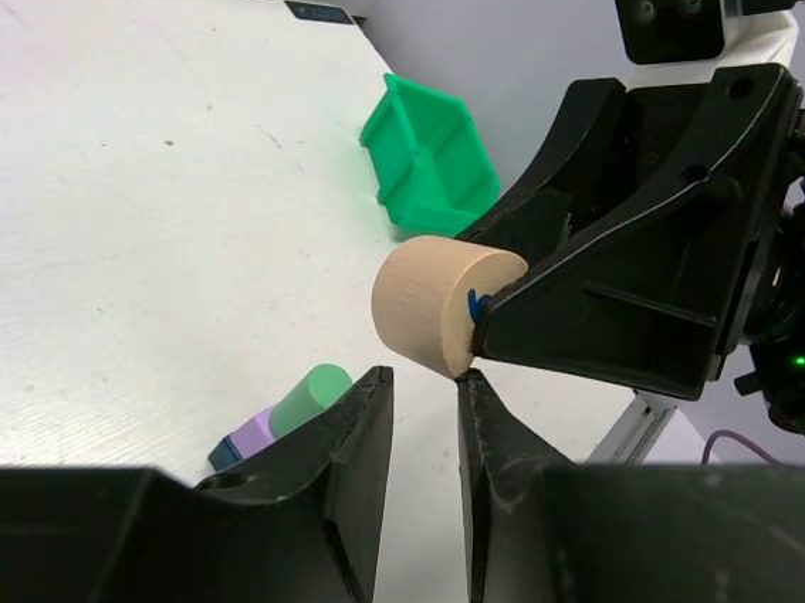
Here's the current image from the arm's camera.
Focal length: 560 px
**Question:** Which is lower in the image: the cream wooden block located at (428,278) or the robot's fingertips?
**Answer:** the robot's fingertips

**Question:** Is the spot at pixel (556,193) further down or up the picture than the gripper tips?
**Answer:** up

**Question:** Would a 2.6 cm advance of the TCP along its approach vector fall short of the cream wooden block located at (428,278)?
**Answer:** no

